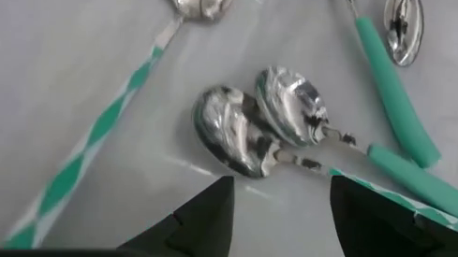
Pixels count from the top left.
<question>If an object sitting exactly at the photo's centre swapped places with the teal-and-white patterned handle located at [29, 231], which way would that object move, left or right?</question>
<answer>left</answer>
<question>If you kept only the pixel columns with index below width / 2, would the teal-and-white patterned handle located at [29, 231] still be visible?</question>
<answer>yes</answer>
